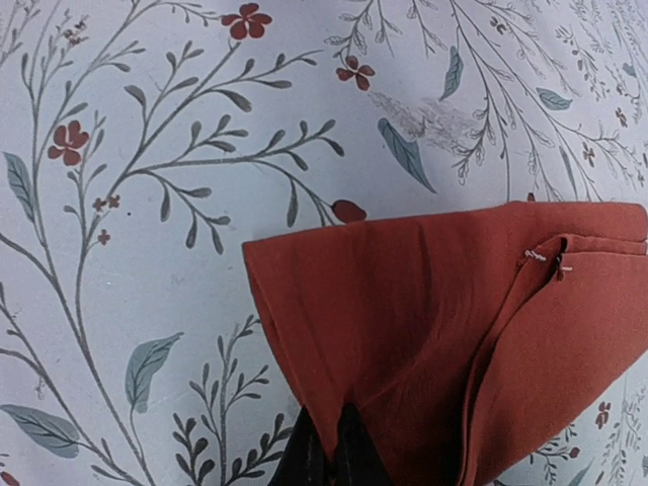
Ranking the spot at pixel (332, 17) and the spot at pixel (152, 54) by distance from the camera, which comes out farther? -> the spot at pixel (332, 17)
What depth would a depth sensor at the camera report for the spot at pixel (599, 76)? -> about 173mm
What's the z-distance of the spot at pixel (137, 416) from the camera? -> about 83mm
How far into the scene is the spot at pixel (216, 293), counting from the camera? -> about 95mm
